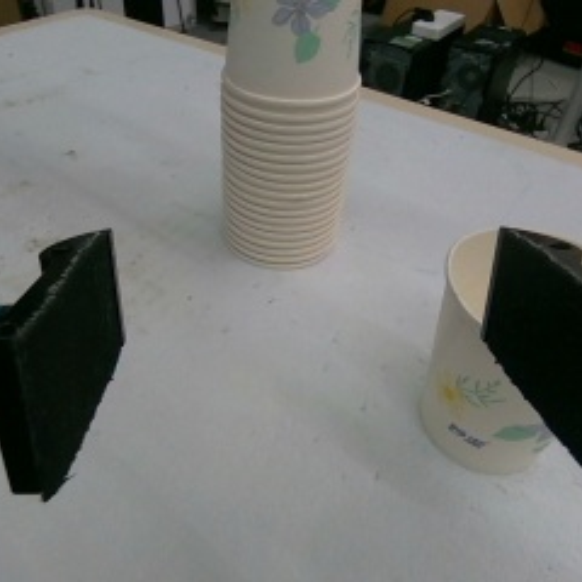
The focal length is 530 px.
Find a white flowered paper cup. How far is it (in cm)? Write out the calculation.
Location: (292, 40)
Opposite edges: (226, 49), (357, 49)
Span in pixels = 357 - 226 = 131 px
Physical span ≈ 6.2 cm
Depth = focal length × physical span / span in pixels = 530 × 6.2 / 131 = 25.1 cm
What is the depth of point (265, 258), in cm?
30.5
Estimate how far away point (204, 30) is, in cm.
280.1
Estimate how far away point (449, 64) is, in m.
1.626
